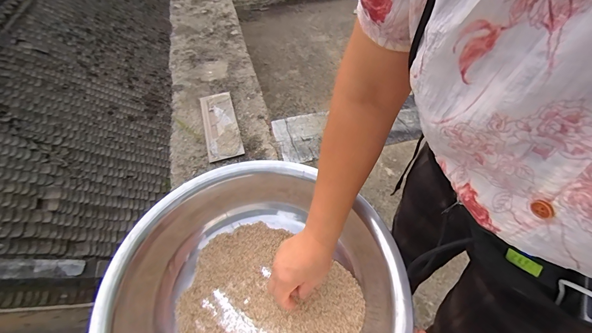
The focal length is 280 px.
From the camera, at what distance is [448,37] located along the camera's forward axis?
0.566 feet

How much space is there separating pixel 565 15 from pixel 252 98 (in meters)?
0.680

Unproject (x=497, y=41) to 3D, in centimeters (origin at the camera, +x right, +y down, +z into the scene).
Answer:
(11.5, -7.2, 16.2)

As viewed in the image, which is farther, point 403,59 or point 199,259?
point 199,259

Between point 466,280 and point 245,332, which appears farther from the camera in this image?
point 466,280

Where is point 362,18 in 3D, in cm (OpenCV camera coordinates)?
(6.1, -13.6, 26.0)

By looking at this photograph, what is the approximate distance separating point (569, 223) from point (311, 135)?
1347 millimetres

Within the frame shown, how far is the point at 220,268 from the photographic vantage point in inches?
18.62

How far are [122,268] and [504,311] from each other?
555 mm

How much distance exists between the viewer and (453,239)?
395mm

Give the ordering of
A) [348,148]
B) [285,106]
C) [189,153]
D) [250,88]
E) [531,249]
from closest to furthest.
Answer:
[531,249] → [348,148] → [189,153] → [250,88] → [285,106]

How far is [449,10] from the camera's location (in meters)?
0.173

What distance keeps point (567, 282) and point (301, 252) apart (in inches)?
10.44

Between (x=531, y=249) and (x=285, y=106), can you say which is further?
(x=285, y=106)

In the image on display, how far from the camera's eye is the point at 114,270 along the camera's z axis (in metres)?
0.375

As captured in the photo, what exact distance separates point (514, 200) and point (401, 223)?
17.08 inches

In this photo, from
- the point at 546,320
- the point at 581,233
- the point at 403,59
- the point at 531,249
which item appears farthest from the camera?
the point at 546,320

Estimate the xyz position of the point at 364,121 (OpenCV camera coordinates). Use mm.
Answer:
(78, -51, 325)

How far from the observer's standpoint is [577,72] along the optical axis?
0.136 m

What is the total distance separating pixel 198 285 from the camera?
0.456m

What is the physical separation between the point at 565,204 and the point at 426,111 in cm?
10.1

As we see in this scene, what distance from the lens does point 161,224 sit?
430 mm

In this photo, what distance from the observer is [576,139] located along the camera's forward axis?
0.153 metres
